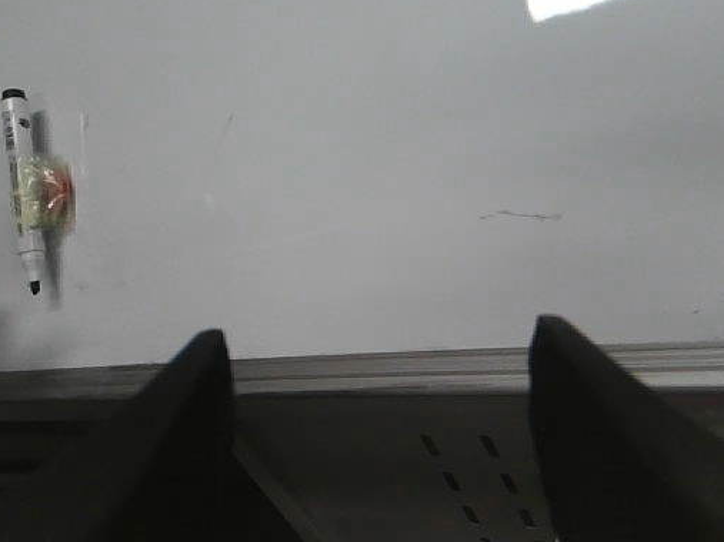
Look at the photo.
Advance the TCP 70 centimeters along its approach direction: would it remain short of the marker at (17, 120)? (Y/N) N
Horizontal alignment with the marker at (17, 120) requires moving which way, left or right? Left
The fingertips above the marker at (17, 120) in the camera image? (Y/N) N
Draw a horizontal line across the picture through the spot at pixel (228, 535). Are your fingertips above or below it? Above
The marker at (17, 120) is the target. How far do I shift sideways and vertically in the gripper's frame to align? 22.4 centimeters to the left; 4.7 centimeters down
